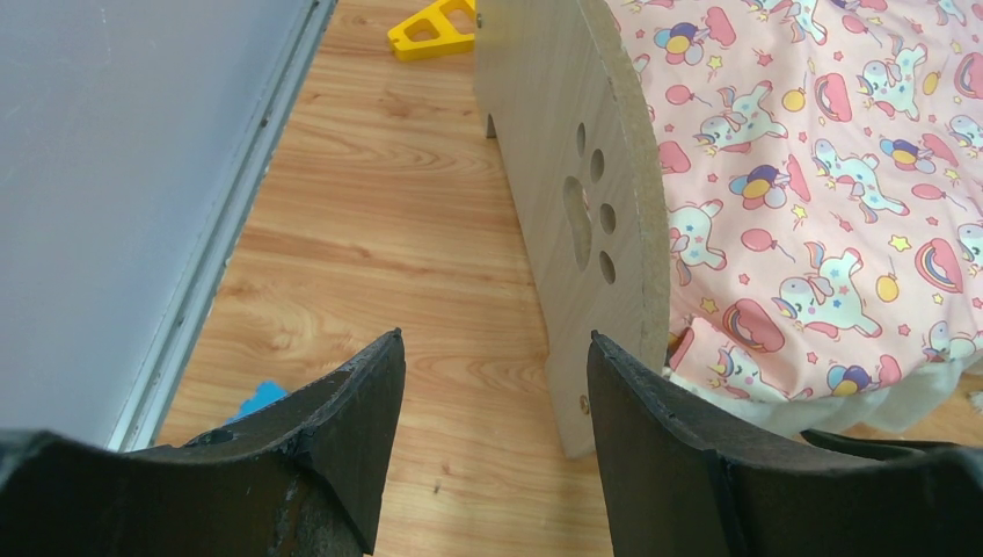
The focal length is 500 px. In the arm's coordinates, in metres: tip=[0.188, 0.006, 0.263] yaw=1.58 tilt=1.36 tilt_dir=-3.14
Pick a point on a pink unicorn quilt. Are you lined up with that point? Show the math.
Pink unicorn quilt: at (814, 95)
Going straight down, the gripper lands at: (481, 460)
Gap right in the image ≈ 0.209 m
Gap up in the image ≈ 0.205 m
Image right, in the arm's axes = (cos(yaw), sin(yaw)) = (cos(1.58), sin(1.58)) = (-0.009, 1.000)
Image up, in the arm's axes = (-sin(yaw), cos(yaw)) = (-1.000, -0.009)
Move = gap right × image right + gap up × image up = 0.209 × (-0.009, 1.000) + 0.205 × (-1.000, -0.009) = (-0.207, 0.207) m
Goal = tip + move = (0.188, 0.006) + (-0.207, 0.207) = (-0.019, 0.213) m
Length of the move = √((-0.207)² + 0.207²) = 0.293 m
Lined up (within 0.02 m)? 0.293 ≥ 0.02, so no
